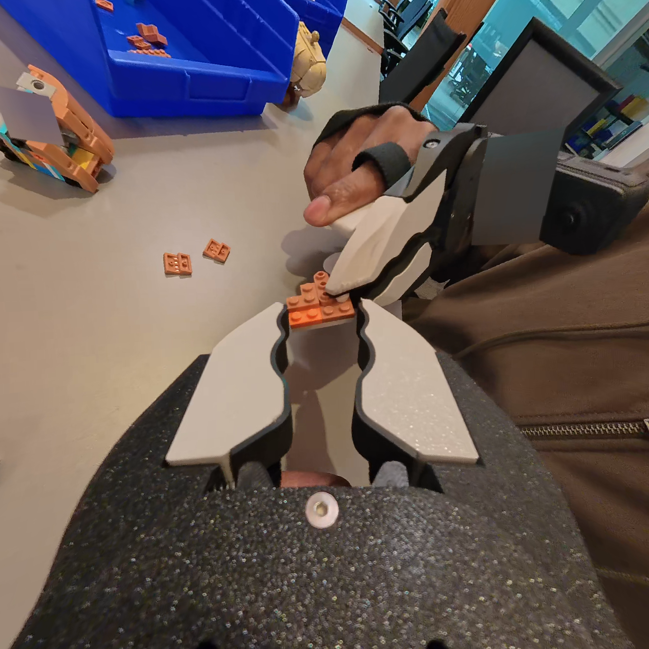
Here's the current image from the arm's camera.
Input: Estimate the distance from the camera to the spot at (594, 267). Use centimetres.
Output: 22.7 centimeters.
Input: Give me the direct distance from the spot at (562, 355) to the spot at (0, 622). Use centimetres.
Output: 32.6 centimeters.
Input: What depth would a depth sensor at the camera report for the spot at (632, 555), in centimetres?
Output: 14.6 centimeters.
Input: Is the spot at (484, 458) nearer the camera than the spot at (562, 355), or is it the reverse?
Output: The spot at (484, 458).
